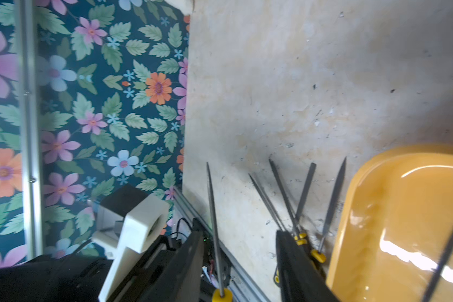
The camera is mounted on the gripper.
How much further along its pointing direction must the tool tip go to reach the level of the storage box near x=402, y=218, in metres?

around 0.06 m

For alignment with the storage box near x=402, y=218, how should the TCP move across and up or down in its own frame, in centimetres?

right by 16 cm and down by 5 cm

